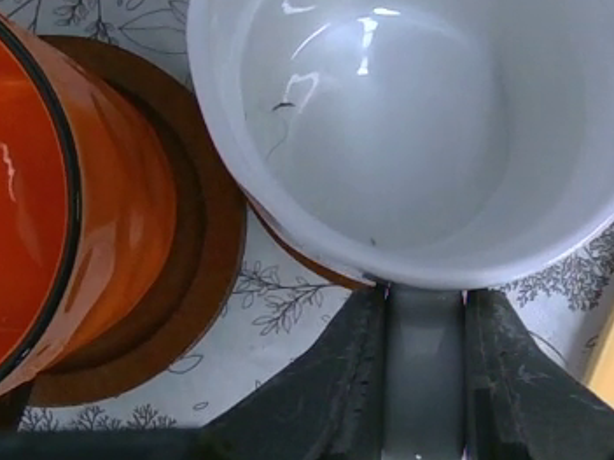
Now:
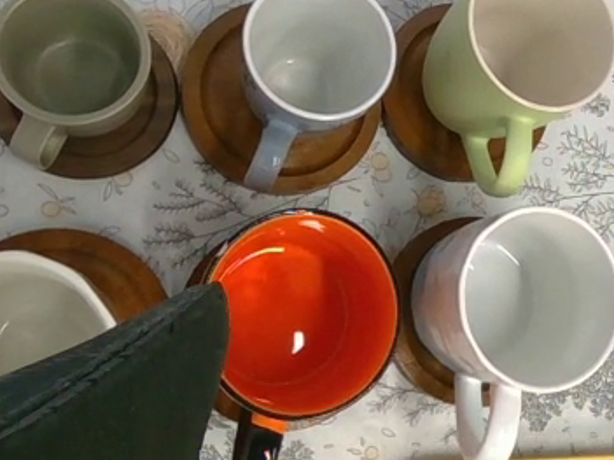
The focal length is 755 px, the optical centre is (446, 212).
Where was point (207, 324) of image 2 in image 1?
on the gripper
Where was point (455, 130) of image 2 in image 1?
out of view
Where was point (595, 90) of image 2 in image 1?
out of view
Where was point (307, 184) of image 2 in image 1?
out of view
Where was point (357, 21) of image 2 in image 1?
out of view
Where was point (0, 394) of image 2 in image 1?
on the gripper
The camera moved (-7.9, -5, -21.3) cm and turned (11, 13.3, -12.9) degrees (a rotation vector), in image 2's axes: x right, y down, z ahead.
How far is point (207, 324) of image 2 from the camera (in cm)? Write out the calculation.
Same point in image 1: it moves with the camera, so can't triangulate
Estimated depth ≈ 13.7 cm
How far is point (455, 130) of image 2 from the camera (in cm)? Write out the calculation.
Same point in image 1: out of view, so can't triangulate
Estimated depth ≈ 43.3 cm
